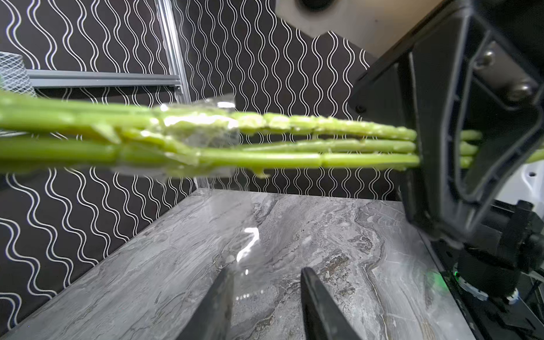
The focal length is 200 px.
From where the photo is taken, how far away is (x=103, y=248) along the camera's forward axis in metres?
0.476

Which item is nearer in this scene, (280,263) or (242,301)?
(242,301)

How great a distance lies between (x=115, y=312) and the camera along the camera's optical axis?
337 millimetres

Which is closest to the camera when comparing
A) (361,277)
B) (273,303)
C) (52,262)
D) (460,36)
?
(460,36)

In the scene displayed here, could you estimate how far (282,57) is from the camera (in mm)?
532

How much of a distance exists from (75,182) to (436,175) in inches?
24.00

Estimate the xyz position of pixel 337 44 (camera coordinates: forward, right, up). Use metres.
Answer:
(0.473, 0.162, 0.291)

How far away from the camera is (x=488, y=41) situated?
0.242ft

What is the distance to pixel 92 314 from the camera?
1.107 feet

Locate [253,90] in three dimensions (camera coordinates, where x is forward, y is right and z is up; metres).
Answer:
(0.601, -0.060, 0.234)

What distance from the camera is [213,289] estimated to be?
78mm

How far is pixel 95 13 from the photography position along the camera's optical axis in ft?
1.456

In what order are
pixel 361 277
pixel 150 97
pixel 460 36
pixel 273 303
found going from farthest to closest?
pixel 150 97
pixel 361 277
pixel 273 303
pixel 460 36

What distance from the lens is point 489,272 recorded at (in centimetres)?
28.4

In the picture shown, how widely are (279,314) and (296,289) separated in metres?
0.049

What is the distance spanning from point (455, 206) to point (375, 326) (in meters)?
0.311

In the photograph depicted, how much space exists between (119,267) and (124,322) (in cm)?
14.1

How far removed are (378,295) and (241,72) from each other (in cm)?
60.9

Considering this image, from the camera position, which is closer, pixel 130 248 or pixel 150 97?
pixel 130 248

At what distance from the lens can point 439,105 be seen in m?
0.072

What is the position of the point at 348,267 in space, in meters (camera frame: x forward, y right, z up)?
(0.381, 0.146, -0.173)

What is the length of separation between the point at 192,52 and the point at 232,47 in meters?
0.159

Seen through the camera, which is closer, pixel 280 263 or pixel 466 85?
pixel 466 85
